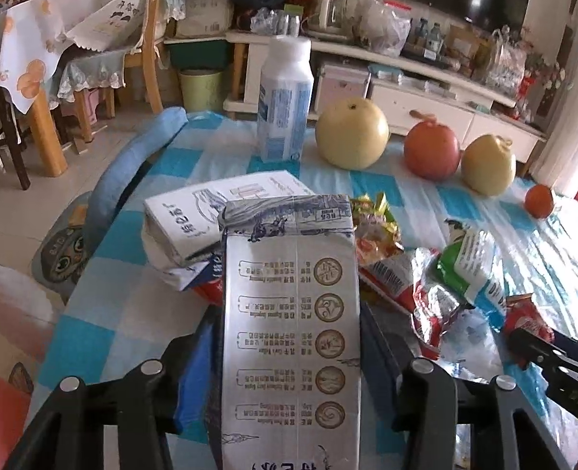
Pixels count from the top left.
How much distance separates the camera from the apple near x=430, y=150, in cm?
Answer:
30.7 centimeters
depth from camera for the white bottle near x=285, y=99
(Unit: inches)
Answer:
10.3 inches
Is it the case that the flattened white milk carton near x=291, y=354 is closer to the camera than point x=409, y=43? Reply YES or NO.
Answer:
YES
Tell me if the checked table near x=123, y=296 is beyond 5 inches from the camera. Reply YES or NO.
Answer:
YES
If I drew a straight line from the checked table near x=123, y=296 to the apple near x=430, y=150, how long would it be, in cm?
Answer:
34.1 centimeters
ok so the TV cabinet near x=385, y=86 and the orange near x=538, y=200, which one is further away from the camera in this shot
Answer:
The TV cabinet
